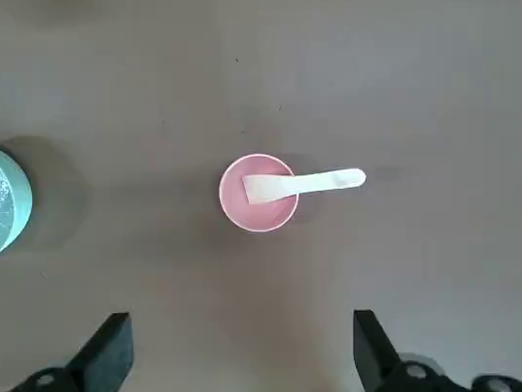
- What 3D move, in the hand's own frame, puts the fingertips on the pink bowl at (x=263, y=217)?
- right 0.003 m, down 0.051 m, forward 0.438 m
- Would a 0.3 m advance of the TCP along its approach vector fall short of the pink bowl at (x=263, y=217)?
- yes
